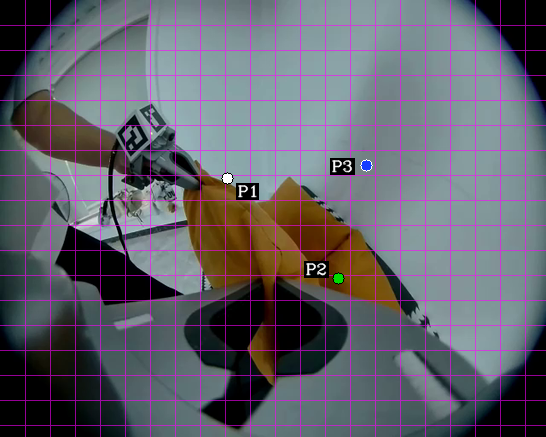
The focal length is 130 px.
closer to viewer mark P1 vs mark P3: Mark P3.
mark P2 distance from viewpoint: 32.2 centimeters.
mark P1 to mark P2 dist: 132.0 centimeters.
